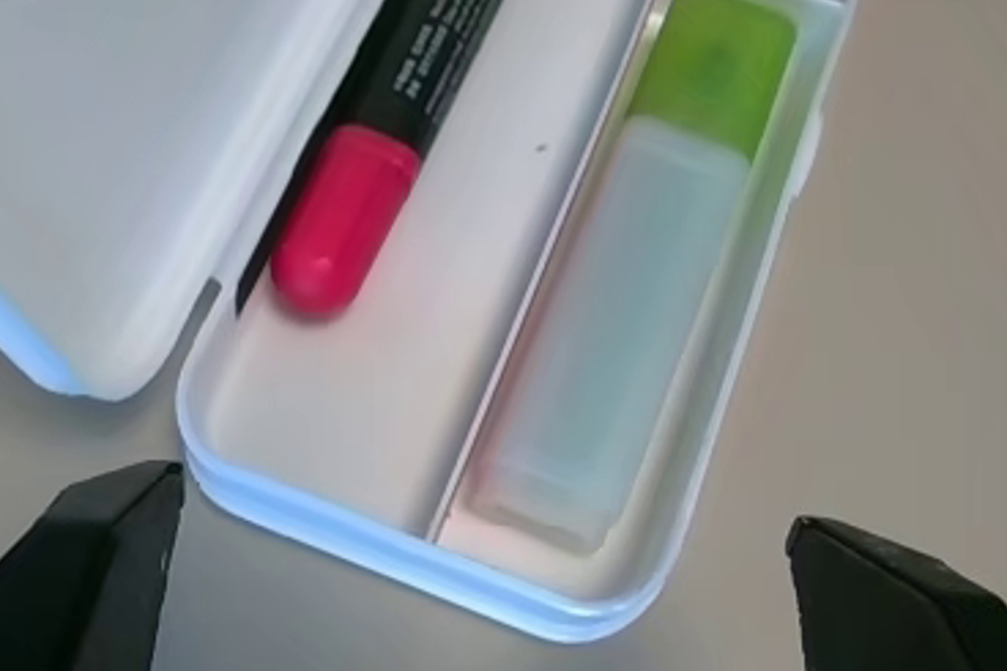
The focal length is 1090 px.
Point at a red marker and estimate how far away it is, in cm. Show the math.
Position in the image: (428, 36)
Edges: (370, 38), (461, 82)
Span in pixels = √((461 − 370)² + (82 − 38)²) = 101 px
Real span ≈ 1.9 cm
Depth = focal length × real span ÷ span in pixels = 1090 × 1.9 ÷ 101 = 20.5 cm
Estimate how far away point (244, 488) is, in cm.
17.7
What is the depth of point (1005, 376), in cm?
19.6
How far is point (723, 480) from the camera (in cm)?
19.0
